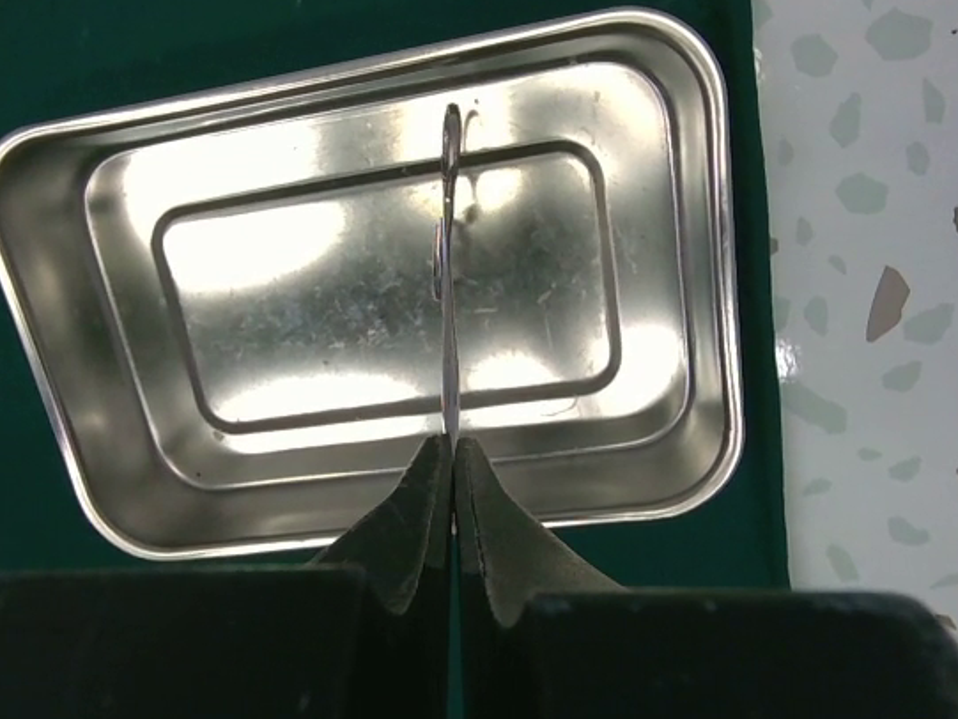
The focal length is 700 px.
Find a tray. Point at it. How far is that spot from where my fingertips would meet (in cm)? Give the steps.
Where the fingertips would meet: at (453, 454), depth ~ 14.9 cm
Tray: at (211, 257), depth ~ 27.2 cm
Forward = object depth - fingertip depth = 27.2 - 14.9 = 12.3 cm
Right of the fingertips ~ -9.6 cm
Down from the fingertips ~ -6.2 cm
Distance = sqrt(forward**2 + right**2 + down**2) = sqrt(12.3**2 + (-9.6)**2 + (-6.2)**2) = 16.8 cm
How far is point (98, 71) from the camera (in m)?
0.255
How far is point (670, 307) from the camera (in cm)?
25.8
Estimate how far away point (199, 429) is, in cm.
29.3
